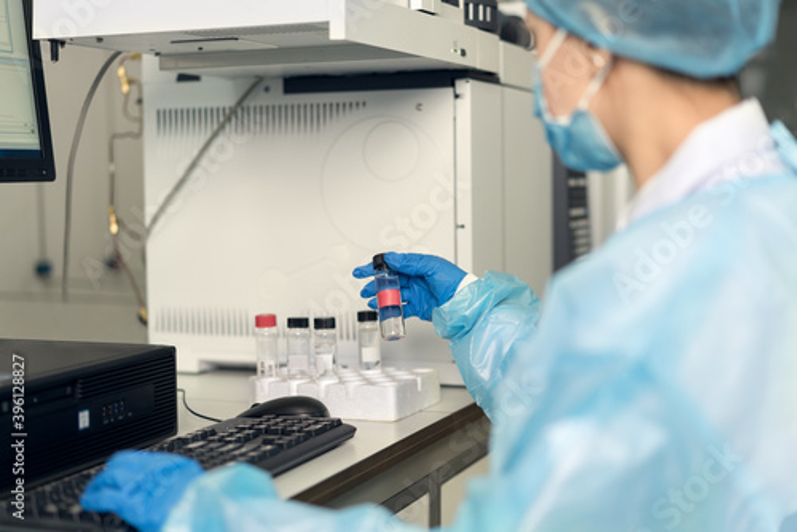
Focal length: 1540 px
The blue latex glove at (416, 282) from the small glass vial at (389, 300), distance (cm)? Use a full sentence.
distance from the blue latex glove at (416, 282) to the small glass vial at (389, 300) is roughly 5 cm
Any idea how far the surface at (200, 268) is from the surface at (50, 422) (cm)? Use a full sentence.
As the crow flies, the surface at (200, 268) to the surface at (50, 422) is 46 cm.
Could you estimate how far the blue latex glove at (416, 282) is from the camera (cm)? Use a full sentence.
The blue latex glove at (416, 282) is at a depth of 144 cm.
